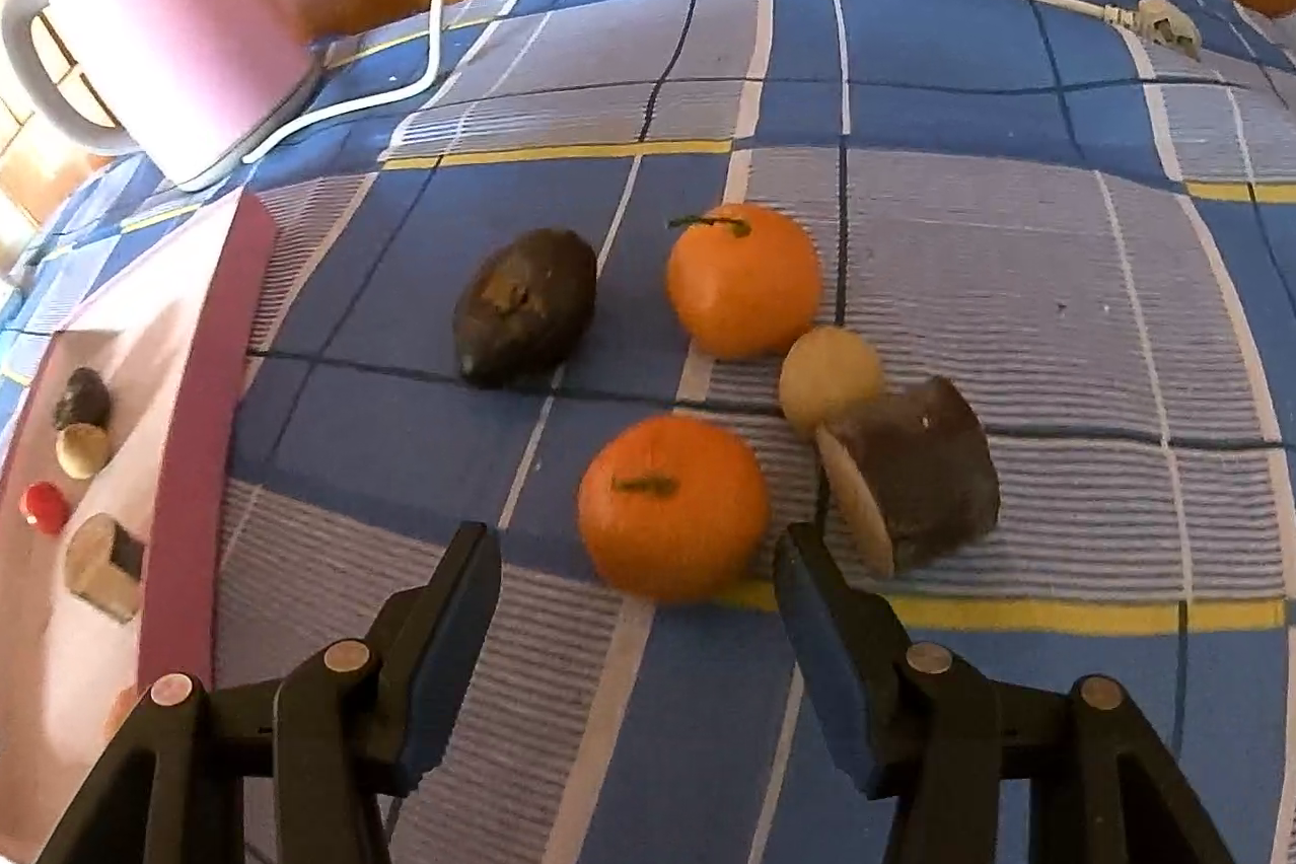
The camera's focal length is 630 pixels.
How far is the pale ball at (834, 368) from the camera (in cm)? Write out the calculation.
Actual size ≈ 2.5 cm
Endpoints: (779, 401), (873, 346)
Size in pixels = √((873 − 779)² + (401 − 346)²) = 109 px
Distance = focal length × actual size ÷ size in pixels = 630 × 2.5 ÷ 109 = 14.4 cm
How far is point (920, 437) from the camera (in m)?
0.106
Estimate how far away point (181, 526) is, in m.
0.150
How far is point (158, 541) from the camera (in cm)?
13.7
